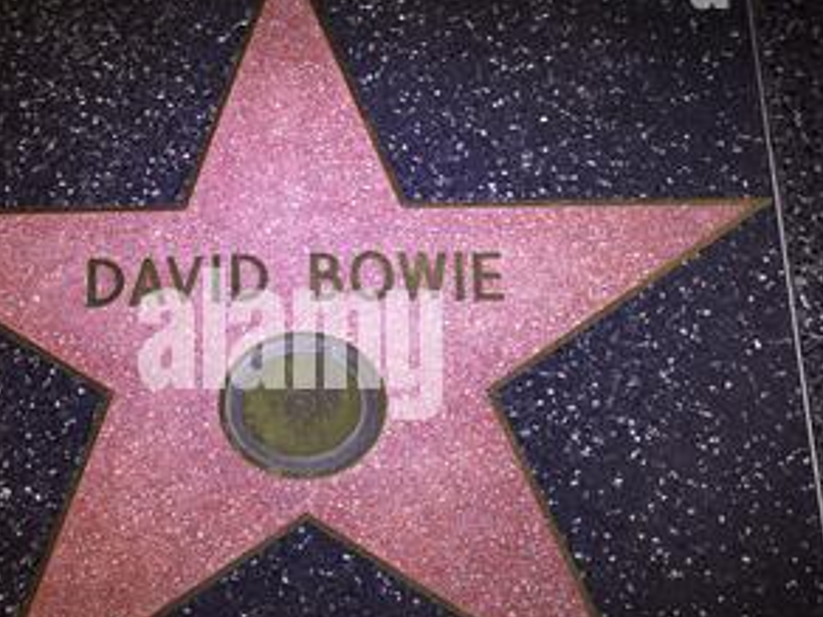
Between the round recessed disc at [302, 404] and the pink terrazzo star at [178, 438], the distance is 12 centimetres.
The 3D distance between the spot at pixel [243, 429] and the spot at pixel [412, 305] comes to 19 centimetres.
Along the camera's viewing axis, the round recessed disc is 123 centimetres out.
